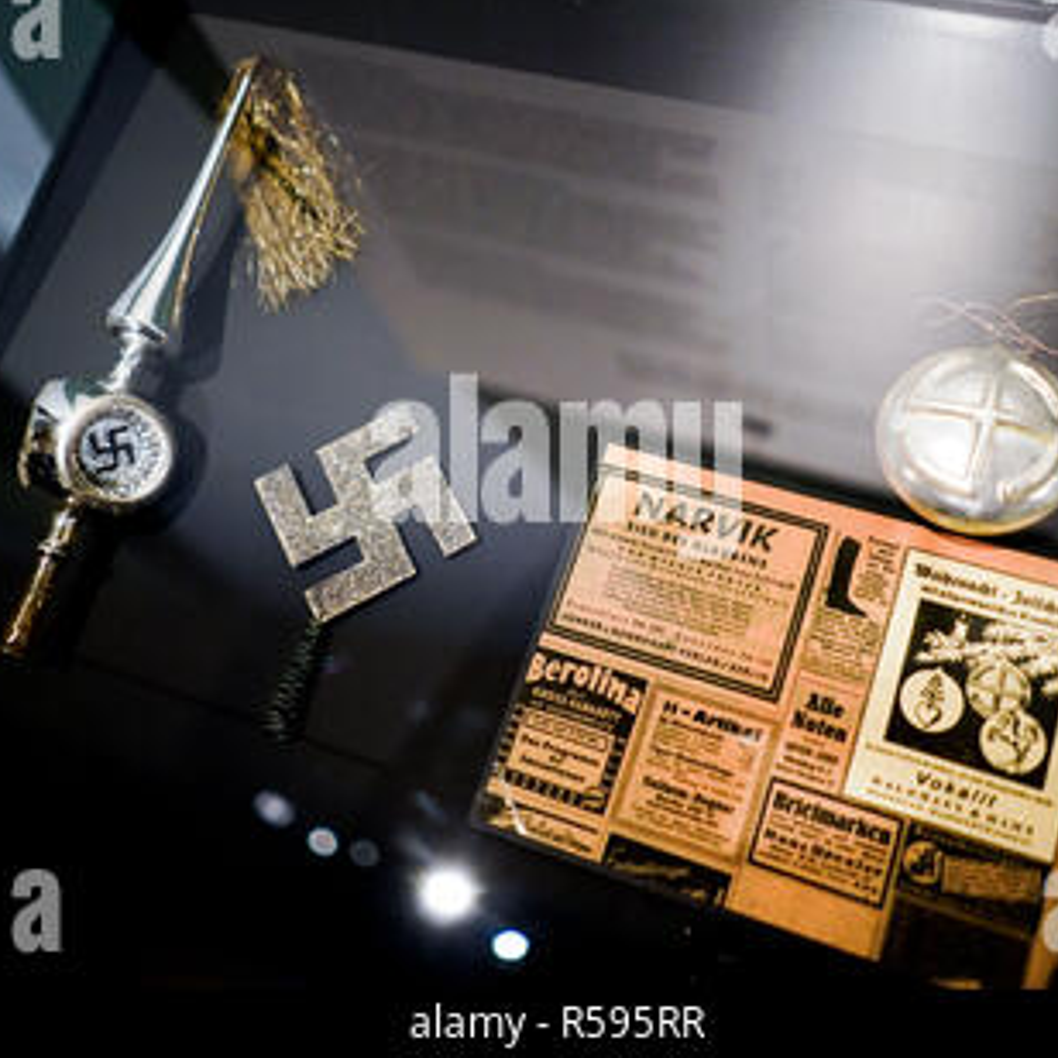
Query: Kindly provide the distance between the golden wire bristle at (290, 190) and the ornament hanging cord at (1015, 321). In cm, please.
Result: 32.2
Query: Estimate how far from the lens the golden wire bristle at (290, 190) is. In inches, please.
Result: 18.0
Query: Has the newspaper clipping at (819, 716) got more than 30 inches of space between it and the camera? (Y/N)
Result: N
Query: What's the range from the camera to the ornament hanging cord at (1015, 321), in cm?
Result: 40.1
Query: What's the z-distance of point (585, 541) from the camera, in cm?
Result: 39.5
